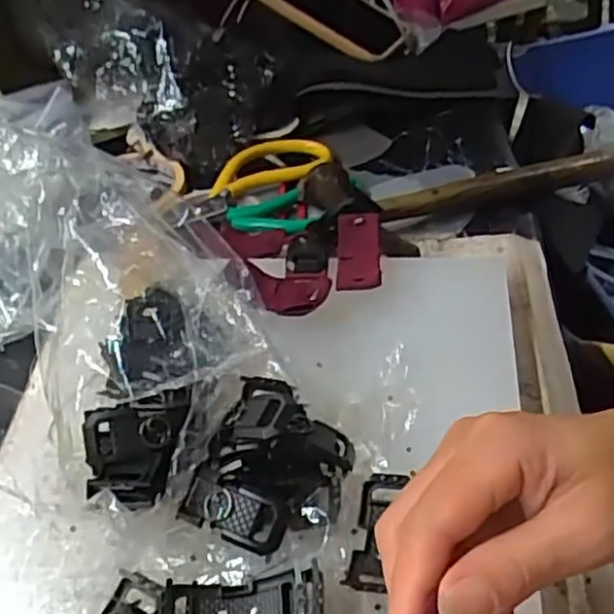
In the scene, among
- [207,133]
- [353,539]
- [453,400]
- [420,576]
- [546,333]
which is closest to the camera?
[420,576]

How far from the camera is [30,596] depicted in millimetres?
314

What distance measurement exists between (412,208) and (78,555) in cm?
32.0

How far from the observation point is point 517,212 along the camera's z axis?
1.766 ft

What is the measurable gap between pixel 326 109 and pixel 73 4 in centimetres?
21.4

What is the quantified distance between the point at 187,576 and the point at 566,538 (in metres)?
0.175

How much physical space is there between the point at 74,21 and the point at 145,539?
466mm

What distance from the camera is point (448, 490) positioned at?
0.698 feet

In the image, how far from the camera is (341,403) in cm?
36.5

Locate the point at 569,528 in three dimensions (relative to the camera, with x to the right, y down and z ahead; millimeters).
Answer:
(80, 67, 209)

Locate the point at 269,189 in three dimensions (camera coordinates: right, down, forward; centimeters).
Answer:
(-2.8, -9.0, 57.6)

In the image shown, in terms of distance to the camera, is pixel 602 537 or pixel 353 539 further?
pixel 353 539

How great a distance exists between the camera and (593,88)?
935 mm

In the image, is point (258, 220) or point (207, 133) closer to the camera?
point (258, 220)

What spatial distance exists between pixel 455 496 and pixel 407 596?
0.107 ft

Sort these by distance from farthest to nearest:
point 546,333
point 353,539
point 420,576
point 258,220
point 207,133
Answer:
point 207,133
point 258,220
point 546,333
point 353,539
point 420,576

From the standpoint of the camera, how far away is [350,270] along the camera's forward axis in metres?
0.427

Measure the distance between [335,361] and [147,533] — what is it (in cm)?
13.3

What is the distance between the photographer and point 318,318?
1.321 feet

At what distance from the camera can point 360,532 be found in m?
0.314

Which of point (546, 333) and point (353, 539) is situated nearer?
point (353, 539)

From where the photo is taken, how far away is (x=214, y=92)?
61.6 centimetres

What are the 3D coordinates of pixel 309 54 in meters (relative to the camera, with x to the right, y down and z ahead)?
(0.004, -0.220, 0.657)
